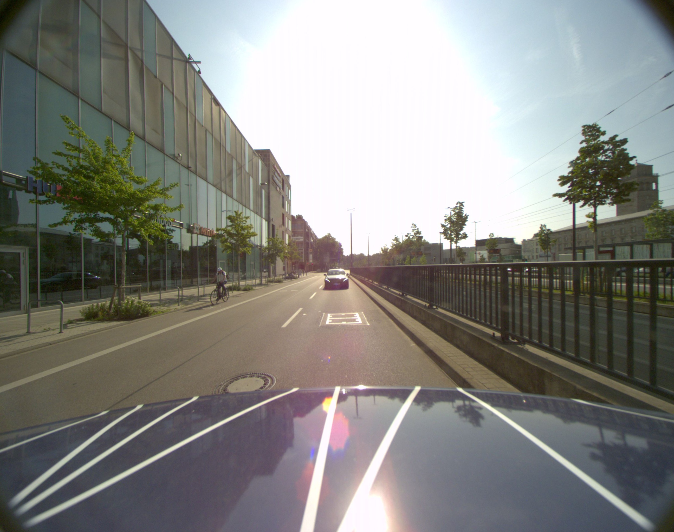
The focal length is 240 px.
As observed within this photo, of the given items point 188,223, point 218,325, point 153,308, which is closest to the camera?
point 218,325

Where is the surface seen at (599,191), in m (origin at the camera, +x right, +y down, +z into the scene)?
(8.78, -2.60, 7.96)

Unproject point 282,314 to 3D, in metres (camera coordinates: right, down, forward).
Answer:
(-2.07, 1.71, 8.74)

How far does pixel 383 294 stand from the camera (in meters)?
10.1

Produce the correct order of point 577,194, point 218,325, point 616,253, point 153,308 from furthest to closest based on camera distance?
point 616,253 > point 153,308 > point 577,194 > point 218,325

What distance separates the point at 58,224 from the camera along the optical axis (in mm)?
8020

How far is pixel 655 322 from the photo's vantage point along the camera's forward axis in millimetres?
5737

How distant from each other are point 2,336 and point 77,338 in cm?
211

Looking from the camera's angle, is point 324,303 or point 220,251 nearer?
point 324,303

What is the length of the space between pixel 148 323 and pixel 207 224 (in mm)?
14344

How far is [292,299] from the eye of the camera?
13.2 meters

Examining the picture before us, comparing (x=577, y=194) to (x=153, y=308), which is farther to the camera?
(x=153, y=308)

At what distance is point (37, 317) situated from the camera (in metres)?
8.59

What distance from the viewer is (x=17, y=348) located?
5.44 metres

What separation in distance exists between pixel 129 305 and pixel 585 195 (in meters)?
16.5

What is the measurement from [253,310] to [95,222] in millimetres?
5797

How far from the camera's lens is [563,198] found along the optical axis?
8.67 m

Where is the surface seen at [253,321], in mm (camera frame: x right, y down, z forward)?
(-2767, 1739, 7718)

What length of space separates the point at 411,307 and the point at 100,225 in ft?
32.8

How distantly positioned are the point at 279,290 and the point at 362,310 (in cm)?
1142

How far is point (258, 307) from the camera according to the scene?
34.9 ft

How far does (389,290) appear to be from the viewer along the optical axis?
10.3 meters

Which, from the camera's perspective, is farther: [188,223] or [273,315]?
[188,223]
